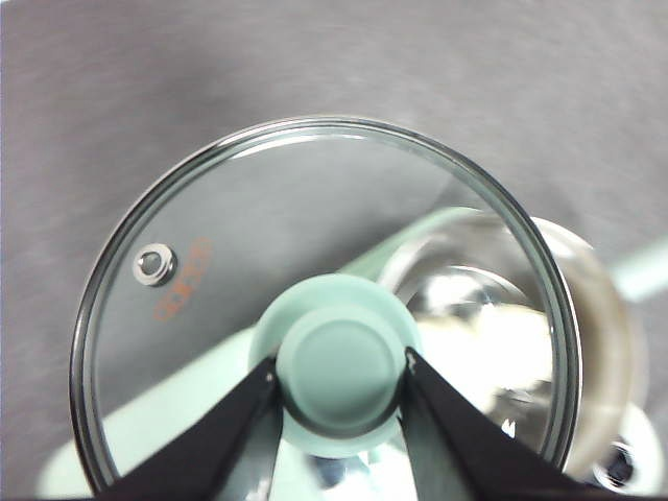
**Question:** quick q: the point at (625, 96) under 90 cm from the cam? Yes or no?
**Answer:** Yes

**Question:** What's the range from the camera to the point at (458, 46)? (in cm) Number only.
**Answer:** 47.6

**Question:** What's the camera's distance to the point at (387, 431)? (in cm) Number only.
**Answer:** 10.5

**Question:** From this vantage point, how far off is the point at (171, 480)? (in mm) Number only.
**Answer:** 71

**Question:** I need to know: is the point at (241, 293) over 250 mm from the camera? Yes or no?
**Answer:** No

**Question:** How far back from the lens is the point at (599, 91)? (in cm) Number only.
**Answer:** 48.4

